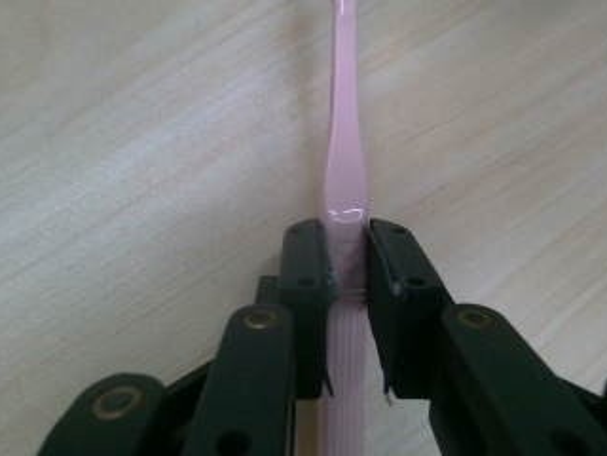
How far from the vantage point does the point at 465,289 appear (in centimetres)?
13.6

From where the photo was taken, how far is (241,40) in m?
0.122

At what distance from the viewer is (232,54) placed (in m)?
0.121

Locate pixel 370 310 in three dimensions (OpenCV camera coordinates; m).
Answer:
(0.015, 0.019, 0.093)

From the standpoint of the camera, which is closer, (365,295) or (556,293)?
(365,295)

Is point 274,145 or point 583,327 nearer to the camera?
point 274,145

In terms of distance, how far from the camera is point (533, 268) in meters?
0.142

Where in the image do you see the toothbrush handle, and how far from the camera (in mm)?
(344, 171), 100 mm

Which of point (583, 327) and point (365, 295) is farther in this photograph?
point (583, 327)

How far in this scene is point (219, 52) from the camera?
0.120 m

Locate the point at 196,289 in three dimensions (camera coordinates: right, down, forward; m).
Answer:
(-0.030, 0.017, 0.116)

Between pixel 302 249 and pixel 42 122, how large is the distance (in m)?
0.079

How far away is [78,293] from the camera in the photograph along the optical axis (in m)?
0.109

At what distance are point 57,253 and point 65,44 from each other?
0.056 m

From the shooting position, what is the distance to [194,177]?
0.117 metres

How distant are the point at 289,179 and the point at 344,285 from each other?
41 millimetres

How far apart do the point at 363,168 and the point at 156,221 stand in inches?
2.30

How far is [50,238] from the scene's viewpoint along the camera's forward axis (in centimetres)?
10.8
